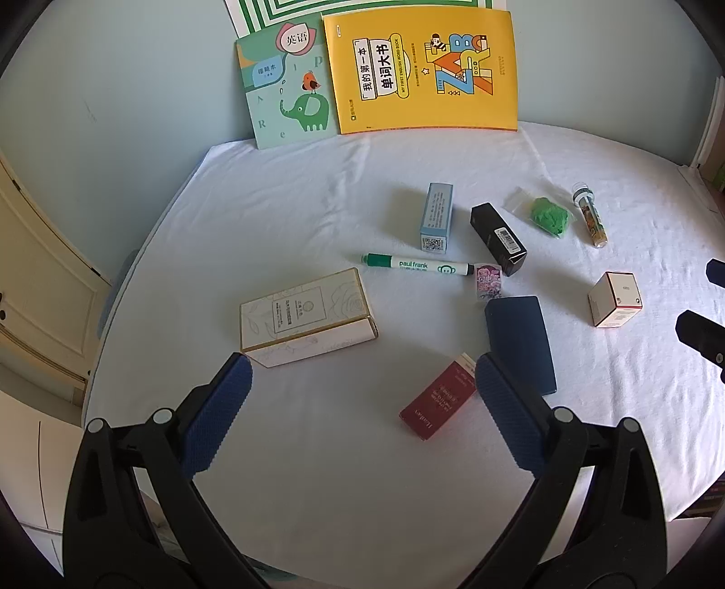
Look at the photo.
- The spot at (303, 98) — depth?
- 425 mm
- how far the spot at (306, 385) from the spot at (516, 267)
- 230 mm
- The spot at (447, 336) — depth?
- 238 mm
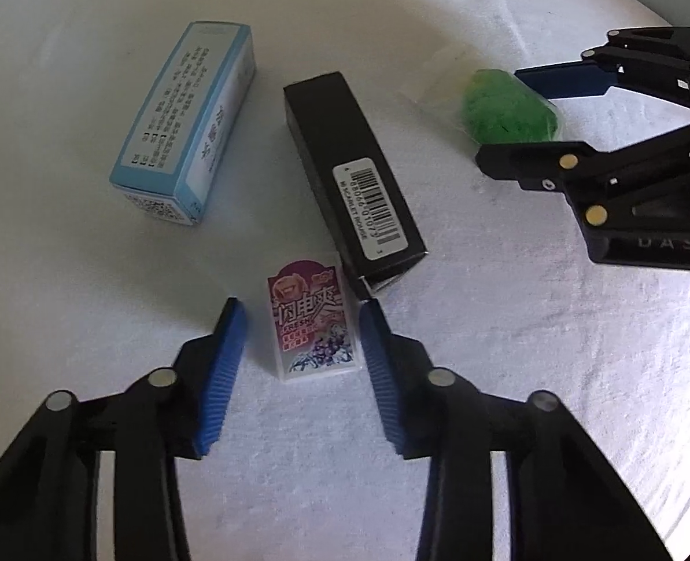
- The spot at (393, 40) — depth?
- 154 mm
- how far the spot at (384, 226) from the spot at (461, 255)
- 47 mm
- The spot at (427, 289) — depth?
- 135 mm
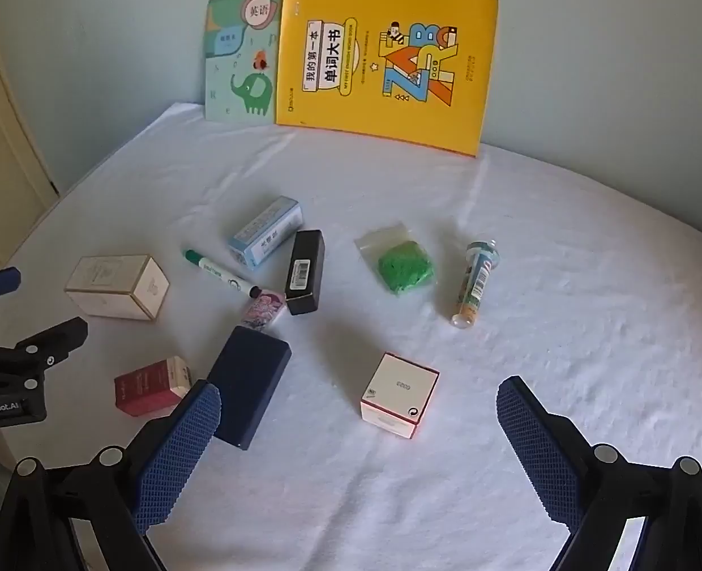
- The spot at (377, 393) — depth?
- 207 mm
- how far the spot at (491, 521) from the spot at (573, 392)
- 126 mm
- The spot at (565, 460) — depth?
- 63 mm
